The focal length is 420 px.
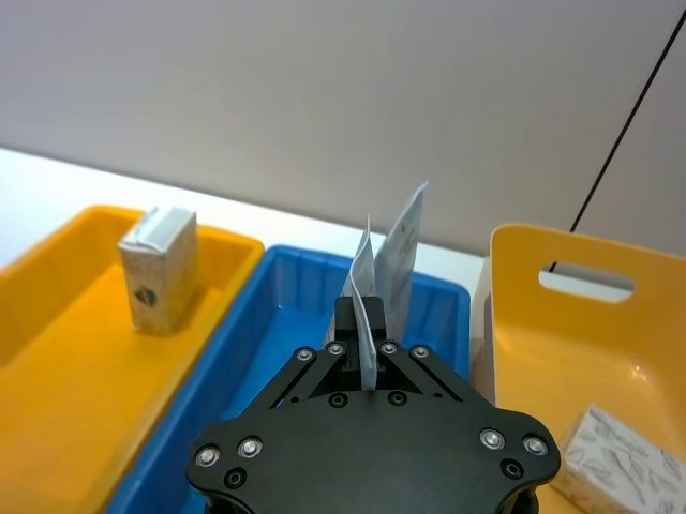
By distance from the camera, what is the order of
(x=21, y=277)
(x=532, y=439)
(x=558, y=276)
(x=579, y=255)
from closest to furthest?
(x=532, y=439) < (x=21, y=277) < (x=579, y=255) < (x=558, y=276)

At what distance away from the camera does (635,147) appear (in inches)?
16.37

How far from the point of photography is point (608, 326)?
386mm

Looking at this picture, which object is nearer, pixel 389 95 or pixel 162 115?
pixel 389 95

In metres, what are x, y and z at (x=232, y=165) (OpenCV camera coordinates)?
(-0.143, -0.114, 0.532)

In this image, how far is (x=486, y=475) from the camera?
0.094 metres

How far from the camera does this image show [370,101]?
44.5cm

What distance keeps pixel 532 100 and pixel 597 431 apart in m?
0.300

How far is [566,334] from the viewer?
400mm

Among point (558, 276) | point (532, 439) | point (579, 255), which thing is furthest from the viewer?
point (558, 276)

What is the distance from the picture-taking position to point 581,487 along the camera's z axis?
276mm

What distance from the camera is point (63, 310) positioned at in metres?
0.351

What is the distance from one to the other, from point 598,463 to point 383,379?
0.225m

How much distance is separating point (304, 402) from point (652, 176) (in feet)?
1.539

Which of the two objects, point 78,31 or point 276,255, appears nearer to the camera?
point 276,255

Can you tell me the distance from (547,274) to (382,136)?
255 mm

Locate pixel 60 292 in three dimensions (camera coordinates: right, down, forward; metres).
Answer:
(-0.235, 0.031, 0.345)

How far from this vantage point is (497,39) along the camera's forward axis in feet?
1.262

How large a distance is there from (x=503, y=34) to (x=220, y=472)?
0.418m

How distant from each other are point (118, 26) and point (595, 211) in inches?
22.17

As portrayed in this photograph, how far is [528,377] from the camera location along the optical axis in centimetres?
37.1

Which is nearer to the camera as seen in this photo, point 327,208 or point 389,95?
point 389,95

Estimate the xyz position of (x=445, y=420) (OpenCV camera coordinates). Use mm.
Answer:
(26, 43, 109)
